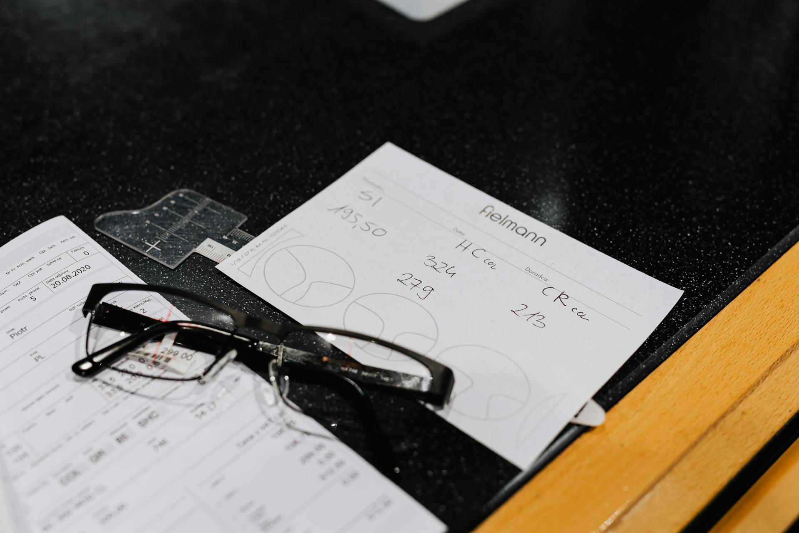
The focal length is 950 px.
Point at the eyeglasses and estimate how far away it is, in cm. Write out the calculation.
Location: (248, 344)
Endpoints: (88, 321), (452, 385)
Size in pixels = sqrt((452 - 88)**2 + (385 - 321)**2) = 370 px
Real size ~ 13.3 cm
Depth = focal length * real size / size in pixels = 950 * 13.3 / 370 = 34.1 cm
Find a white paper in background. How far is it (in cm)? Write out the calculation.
Location: (460, 294)
Endpoints: (275, 224), (626, 358)
Size in pixels = sqrt((626 - 275)**2 + (358 - 224)**2) = 376 px
Real size ~ 14.5 cm
Depth = focal length * real size / size in pixels = 950 * 14.5 / 376 = 36.6 cm
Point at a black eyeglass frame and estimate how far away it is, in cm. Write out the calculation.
Location: (254, 347)
Endpoints: (85, 315), (452, 379)
Size in pixels = sqrt((452 - 85)**2 + (379 - 315)**2) = 373 px
Real size ~ 13.3 cm
Depth = focal length * real size / size in pixels = 950 * 13.3 / 373 = 33.9 cm
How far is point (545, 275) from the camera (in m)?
0.372
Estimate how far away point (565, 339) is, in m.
0.348
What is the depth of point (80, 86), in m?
0.478
